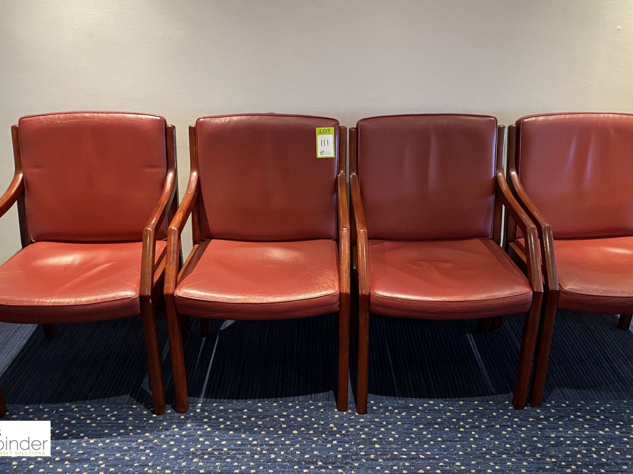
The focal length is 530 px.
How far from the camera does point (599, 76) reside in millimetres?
2228

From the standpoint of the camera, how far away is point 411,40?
7.20 feet

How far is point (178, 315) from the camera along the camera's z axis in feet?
5.82

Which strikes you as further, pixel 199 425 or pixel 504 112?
pixel 504 112

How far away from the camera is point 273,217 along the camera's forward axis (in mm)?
2105

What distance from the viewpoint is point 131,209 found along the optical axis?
6.90ft

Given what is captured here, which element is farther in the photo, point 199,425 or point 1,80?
point 1,80

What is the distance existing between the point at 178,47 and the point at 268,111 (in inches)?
17.5

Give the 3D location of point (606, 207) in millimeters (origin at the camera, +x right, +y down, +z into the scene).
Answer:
(1166, -121, 2085)

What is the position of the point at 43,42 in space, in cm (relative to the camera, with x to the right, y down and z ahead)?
(-112, -80, 223)

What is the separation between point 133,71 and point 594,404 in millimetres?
2238

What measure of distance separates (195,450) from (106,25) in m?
1.69

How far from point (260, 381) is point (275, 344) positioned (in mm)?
265

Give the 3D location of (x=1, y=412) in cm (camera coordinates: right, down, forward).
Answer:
(-109, 61, 189)

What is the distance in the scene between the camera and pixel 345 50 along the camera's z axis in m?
2.21

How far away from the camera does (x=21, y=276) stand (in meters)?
1.83

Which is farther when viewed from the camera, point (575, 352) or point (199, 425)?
point (575, 352)

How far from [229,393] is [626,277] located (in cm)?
147

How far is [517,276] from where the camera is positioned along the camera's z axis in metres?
1.78

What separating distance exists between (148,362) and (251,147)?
0.87m

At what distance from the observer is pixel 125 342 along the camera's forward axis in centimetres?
234
